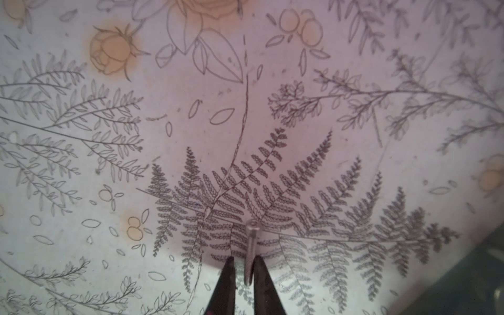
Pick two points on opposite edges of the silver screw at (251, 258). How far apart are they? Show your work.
True size ≈ 3.4 cm
Edges: (251, 281), (253, 219)
Apparent size = √((253 − 251)² + (281 − 219)²) = 62 px
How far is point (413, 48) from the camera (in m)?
0.07
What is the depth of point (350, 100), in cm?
7.5
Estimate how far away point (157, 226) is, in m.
0.09
